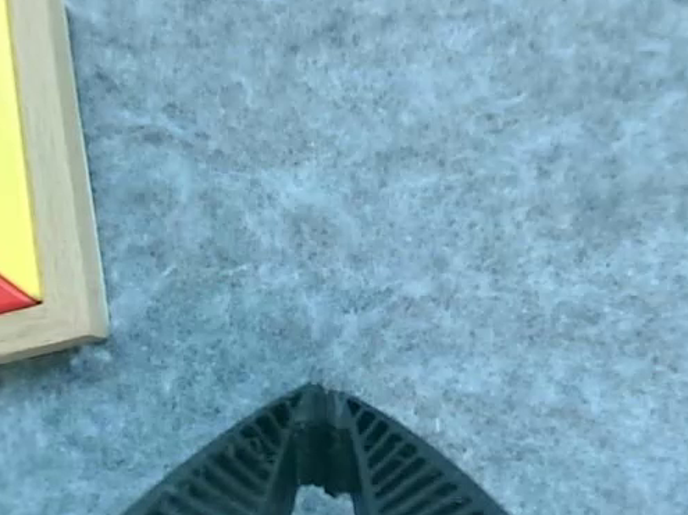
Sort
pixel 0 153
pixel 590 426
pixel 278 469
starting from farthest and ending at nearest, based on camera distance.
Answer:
pixel 0 153, pixel 590 426, pixel 278 469

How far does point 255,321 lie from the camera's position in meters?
0.142

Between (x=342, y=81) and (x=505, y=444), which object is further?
(x=342, y=81)

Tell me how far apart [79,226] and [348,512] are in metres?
0.088

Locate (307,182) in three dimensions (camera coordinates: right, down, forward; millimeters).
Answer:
(-8, -17, 146)

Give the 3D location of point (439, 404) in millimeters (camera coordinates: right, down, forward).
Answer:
(21, 32, 132)

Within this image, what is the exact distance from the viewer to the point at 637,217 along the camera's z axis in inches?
5.27

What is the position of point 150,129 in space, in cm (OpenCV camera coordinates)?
(-4.7, -3.1, 15.6)

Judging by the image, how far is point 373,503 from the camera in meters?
0.093

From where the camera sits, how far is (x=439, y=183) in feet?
0.464

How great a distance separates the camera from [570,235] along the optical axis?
135mm

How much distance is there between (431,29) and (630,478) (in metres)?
0.108

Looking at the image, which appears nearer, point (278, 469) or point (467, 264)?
point (278, 469)

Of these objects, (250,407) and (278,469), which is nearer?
(278,469)

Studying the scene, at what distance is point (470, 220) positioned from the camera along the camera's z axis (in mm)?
139

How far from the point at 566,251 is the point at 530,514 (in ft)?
0.183

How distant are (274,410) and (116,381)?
1.88 inches

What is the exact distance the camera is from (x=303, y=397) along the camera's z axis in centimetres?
12.0

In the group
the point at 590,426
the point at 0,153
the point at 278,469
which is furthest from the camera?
the point at 0,153

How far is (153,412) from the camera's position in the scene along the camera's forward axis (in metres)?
0.142

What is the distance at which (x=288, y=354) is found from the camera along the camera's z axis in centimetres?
13.9

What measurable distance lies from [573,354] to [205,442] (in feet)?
0.270

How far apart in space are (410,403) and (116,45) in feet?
0.374
